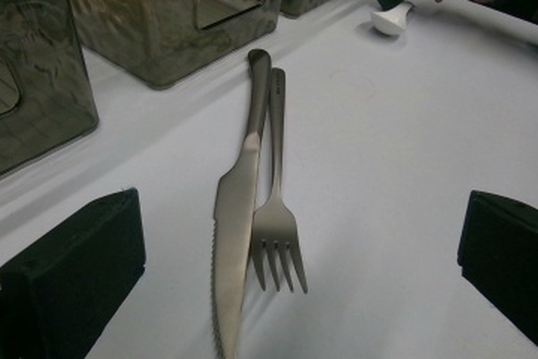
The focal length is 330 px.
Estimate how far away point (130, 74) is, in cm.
22.6
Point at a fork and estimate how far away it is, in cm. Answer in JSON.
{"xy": [275, 231], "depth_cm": 16.4}
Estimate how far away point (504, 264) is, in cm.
7.1
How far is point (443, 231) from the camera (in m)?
0.188
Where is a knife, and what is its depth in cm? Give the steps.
Pixel: (238, 183)
Edge pixels: (215, 200), (252, 205)
Apparent size = √((252 - 215)² + (205 - 200)²) = 37 px
Physical size ≈ 2.0 cm
Depth = focal length × physical size / apparent size = 330 × 2.0 / 37 = 17.8 cm
